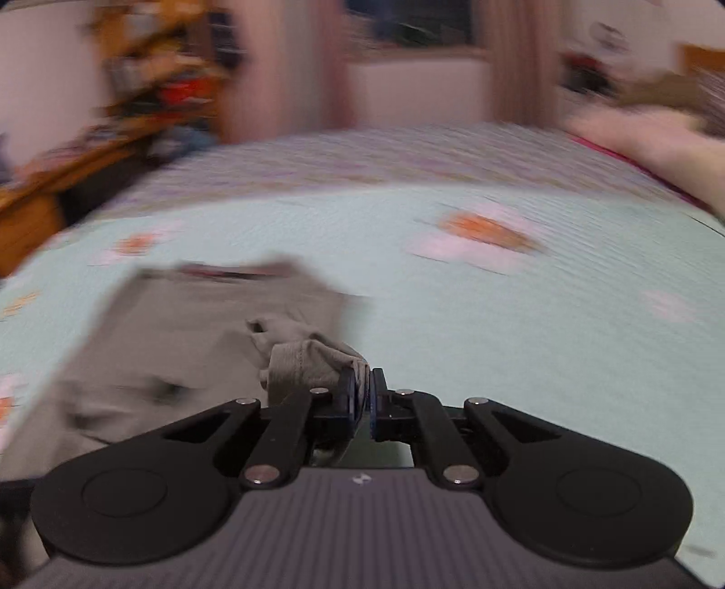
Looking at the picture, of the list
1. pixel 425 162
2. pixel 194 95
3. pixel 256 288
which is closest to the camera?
pixel 256 288

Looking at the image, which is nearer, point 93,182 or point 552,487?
point 552,487

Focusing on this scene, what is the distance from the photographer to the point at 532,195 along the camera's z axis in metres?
0.423

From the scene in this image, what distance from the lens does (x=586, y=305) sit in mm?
236

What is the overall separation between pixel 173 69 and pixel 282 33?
2.264 feet

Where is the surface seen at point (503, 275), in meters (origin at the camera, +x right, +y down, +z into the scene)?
(0.121, -0.019, 0.282)

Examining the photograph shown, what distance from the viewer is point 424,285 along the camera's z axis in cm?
28.4

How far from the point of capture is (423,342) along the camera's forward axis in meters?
0.230

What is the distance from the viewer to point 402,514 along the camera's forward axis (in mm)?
46

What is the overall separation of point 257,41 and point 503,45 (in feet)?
4.645

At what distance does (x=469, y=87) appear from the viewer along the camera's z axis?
1658mm

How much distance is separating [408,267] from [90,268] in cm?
51.3

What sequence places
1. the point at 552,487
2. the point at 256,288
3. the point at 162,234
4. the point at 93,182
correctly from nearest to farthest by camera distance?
the point at 552,487, the point at 256,288, the point at 162,234, the point at 93,182

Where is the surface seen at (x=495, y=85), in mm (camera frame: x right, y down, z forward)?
(754, -1238, 1602)

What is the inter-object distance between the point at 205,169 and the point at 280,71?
3.879 ft

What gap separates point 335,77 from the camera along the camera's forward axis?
1.674 m

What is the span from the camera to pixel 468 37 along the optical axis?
151.2 cm

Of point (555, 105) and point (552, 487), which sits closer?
point (552, 487)

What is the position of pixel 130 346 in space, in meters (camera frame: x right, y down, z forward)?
(-0.190, 0.040, 0.222)

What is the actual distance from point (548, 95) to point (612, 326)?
1.852 meters

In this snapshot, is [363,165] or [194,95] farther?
[194,95]

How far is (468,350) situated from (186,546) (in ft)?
0.679

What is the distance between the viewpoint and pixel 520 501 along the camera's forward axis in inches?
1.80
